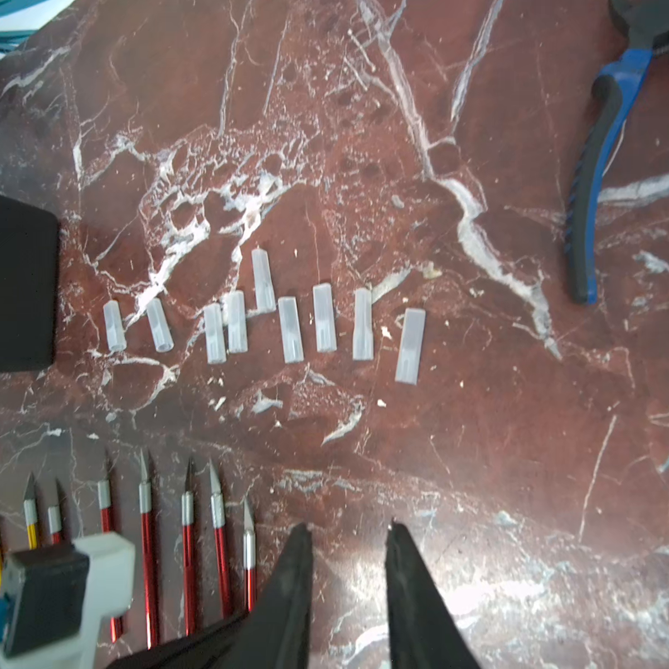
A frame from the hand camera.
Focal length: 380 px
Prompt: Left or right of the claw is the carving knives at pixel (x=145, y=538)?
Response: left

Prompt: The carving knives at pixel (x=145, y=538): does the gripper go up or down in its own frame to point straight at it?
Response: down

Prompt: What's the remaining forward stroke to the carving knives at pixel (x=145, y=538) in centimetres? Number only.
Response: 12.8

